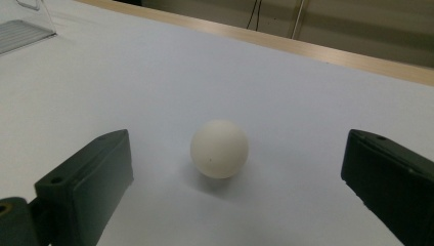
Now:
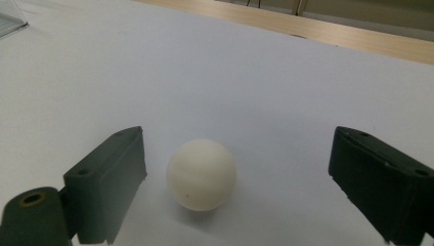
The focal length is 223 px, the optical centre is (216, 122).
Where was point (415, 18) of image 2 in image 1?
[395, 52]
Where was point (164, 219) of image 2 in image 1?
[184, 188]
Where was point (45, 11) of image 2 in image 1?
[70, 24]
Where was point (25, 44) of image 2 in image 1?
[54, 49]
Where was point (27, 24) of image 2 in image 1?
[55, 33]
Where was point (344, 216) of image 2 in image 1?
[337, 189]
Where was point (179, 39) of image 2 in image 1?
[191, 51]
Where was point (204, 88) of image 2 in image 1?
[214, 90]
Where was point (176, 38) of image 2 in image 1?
[188, 50]
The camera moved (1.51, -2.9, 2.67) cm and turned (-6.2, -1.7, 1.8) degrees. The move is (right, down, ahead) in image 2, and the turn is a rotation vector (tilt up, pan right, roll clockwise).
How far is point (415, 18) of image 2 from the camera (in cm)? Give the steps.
In image 1: (395, 52)
Lens distortion: small
Without the rotation = (395, 52) rotated by (6.2, 1.7, -1.8) degrees = (411, 16)
Parallax in x = 411 − 415 = -4 px, too small to triangulate
Depth ≈ 110.9 cm
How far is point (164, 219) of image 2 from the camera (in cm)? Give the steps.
In image 1: (184, 188)
Lens distortion: small
Without the rotation = (184, 188) rotated by (6.2, 1.7, -1.8) degrees = (193, 163)
Parallax in y = 163 − 219 = -56 px
Pixels from centre = 163 − 122 = 41 px
Depth = (focal length × move down − pixels from centre × move ahead) / parallax = (223 × (-2.9) − 41 × 2.67) / (-56) = (-646.7 − 109.47) / (-56) = -756.17 / (-56) = 13.5 cm
